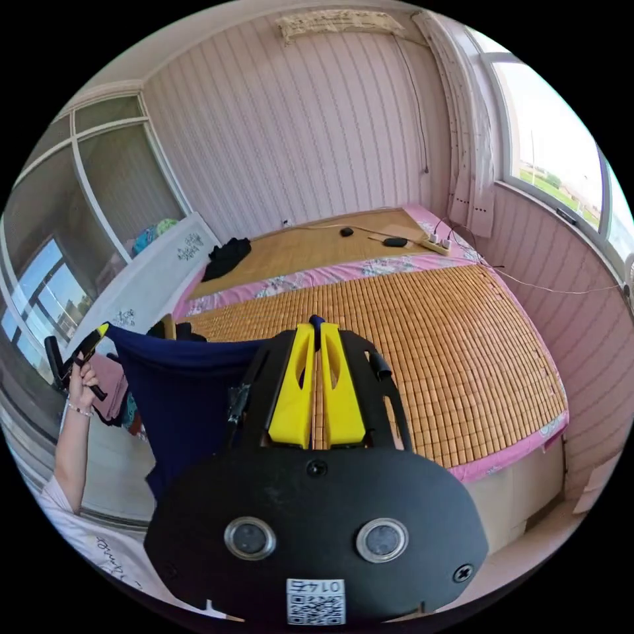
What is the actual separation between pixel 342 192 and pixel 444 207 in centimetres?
119.1

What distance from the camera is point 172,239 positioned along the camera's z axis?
1326mm

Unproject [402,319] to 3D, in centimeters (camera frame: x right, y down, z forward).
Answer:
(35.9, -1.6, 74.9)

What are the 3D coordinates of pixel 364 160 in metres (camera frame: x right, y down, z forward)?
(0.428, -1.537, 1.318)

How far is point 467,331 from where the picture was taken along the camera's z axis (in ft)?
2.05

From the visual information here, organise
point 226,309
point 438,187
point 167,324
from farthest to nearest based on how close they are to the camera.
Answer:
1. point 438,187
2. point 226,309
3. point 167,324

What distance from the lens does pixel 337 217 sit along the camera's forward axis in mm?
1679

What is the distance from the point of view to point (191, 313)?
4.032 feet

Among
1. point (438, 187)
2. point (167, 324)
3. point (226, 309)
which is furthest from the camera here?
point (438, 187)

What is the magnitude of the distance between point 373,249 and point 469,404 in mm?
1043

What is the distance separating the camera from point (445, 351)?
23.89 inches

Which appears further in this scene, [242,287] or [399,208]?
[399,208]

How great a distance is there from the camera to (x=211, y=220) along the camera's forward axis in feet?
5.68

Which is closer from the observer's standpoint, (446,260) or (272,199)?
(446,260)

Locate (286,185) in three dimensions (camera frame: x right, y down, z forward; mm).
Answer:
(-324, -1367, 1520)

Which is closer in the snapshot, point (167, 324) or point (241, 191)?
point (167, 324)

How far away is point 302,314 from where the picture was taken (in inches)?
36.39

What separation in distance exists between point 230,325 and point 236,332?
0.08 m

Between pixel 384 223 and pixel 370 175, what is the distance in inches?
23.72

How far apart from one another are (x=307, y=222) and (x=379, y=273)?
122.7 centimetres

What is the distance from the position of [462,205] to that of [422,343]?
5.775 ft

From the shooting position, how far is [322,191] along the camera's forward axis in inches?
61.91

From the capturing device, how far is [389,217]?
1.45 meters
